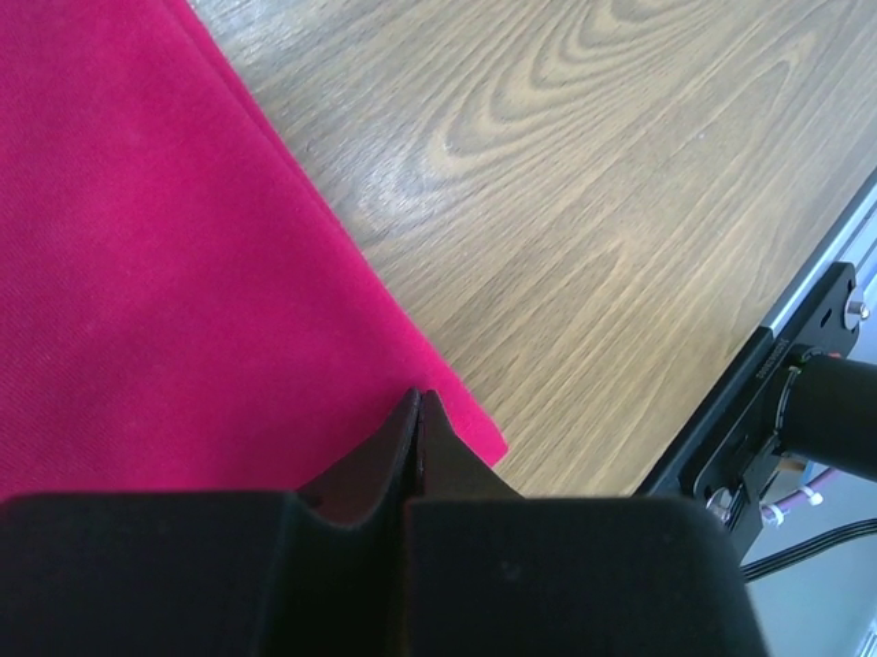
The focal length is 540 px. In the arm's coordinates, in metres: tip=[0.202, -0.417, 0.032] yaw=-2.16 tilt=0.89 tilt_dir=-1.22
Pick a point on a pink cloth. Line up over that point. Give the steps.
Pink cloth: pixel (202, 336)
Spot straight below the gripper: (401, 394)
Gap right in the image ≈ -0.054 m
Gap up in the image ≈ 0.024 m
Image right, in the arm's axes = (cos(yaw), sin(yaw)) = (cos(-2.16), sin(-2.16)) = (-0.556, -0.831)
Image up, in the arm's axes = (-sin(yaw), cos(yaw)) = (0.831, -0.556)
Move = gap right × image right + gap up × image up = -0.054 × (-0.556, -0.831) + 0.024 × (0.831, -0.556) = (0.050, 0.032) m
Goal = tip + move = (0.202, -0.417) + (0.050, 0.032) = (0.252, -0.385) m
Distance to move = √(0.050² + 0.032²) = 0.059 m
Lined up before moving (within 0.02 m)? 0.059 ≥ 0.02, so no
